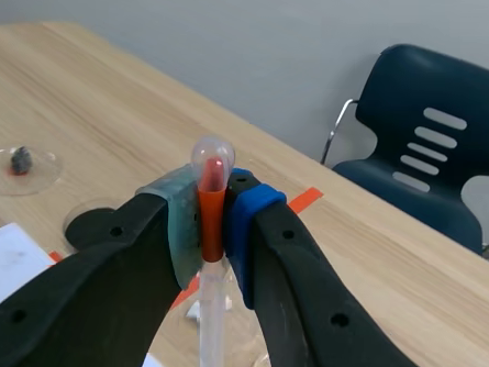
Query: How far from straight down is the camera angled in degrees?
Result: 55 degrees.
